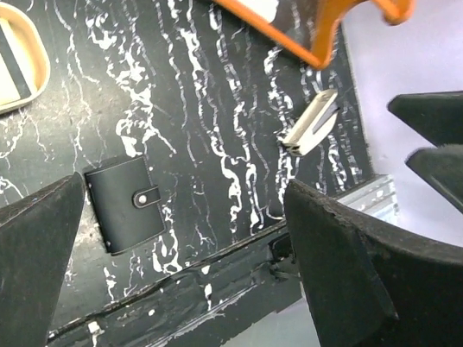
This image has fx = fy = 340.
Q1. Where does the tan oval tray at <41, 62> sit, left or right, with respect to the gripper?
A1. Easy: left.

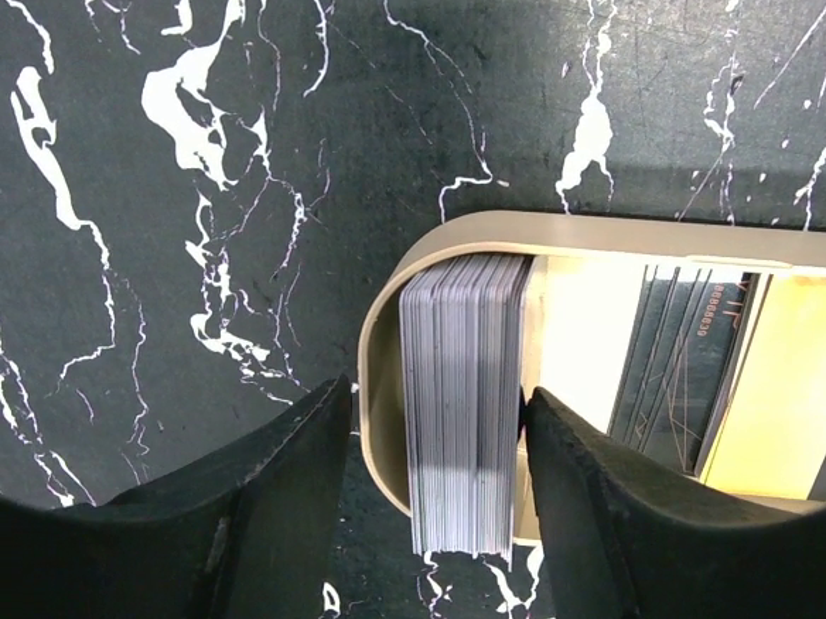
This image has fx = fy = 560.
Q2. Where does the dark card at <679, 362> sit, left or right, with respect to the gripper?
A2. Easy: right.

